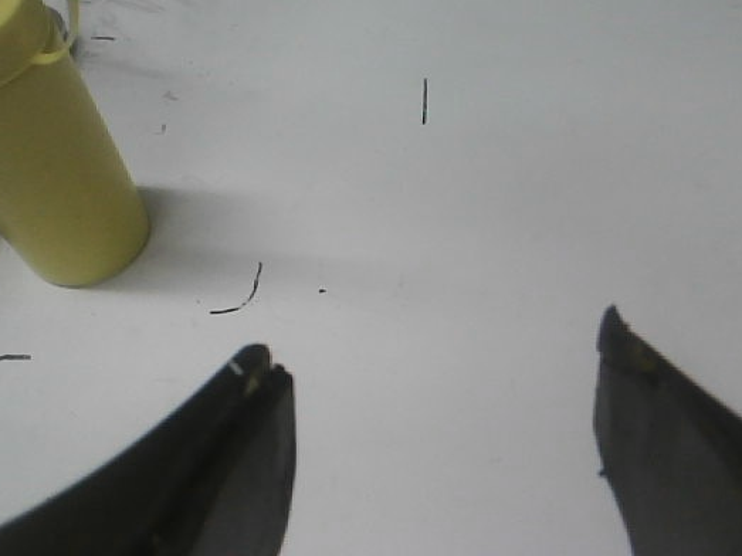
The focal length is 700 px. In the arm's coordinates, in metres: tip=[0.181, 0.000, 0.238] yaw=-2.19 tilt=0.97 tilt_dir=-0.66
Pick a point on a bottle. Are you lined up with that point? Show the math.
Bottle: at (57, 193)
Going straight down, the gripper lands: below the image
Gap right in the image: about -0.153 m
Gap up in the image: about 0.134 m
Image right, in the arm's axes = (cos(yaw), sin(yaw)) = (cos(-2.19), sin(-2.19)) = (-0.580, -0.814)
Image up, in the arm's axes = (-sin(yaw), cos(yaw)) = (0.814, -0.580)
Move = gap right * image right + gap up * image up = -0.153 * (-0.580, -0.814) + 0.134 * (0.814, -0.580) = (0.198, 0.047) m
Target = tip + move = (0.181, 0.000) + (0.198, 0.047) = (0.379, 0.047) m
Length of the move = sqrt(0.198^2 + 0.047^2) = 0.204 m
Lined up (within 0.02 m)? 0.204 >= 0.02, so no
